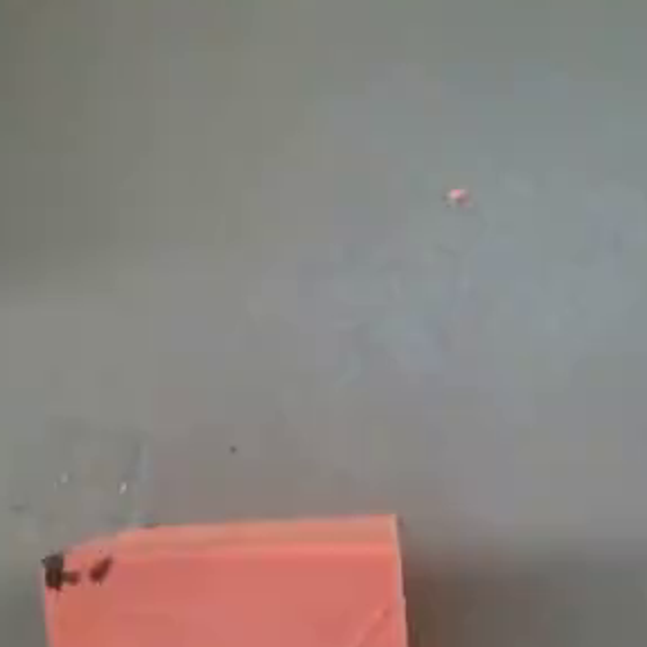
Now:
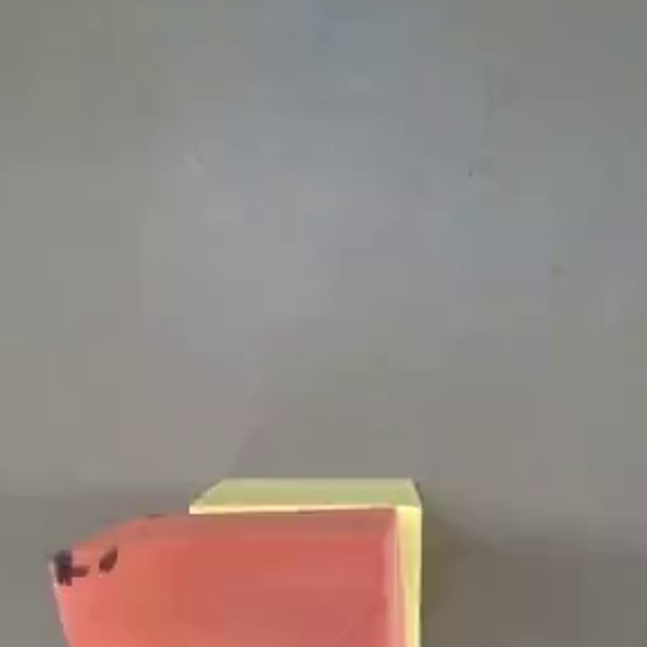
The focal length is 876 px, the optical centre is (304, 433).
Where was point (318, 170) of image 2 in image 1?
out of view
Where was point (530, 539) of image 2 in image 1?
out of view
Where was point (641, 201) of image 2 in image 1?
out of view
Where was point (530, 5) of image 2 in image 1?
out of view
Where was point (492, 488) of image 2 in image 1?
out of view
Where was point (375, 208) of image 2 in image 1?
out of view
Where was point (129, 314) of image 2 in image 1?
out of view
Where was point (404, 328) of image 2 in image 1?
out of view
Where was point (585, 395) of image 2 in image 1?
out of view
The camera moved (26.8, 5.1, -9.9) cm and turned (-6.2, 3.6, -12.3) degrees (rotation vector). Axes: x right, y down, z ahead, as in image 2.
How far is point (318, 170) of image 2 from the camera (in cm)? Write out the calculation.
Match in image 1: out of view, so can't triangulate
Depth ~ 27.5 cm
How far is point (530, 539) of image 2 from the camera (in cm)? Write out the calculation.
Match in image 1: out of view, so can't triangulate
Depth ~ 28.0 cm
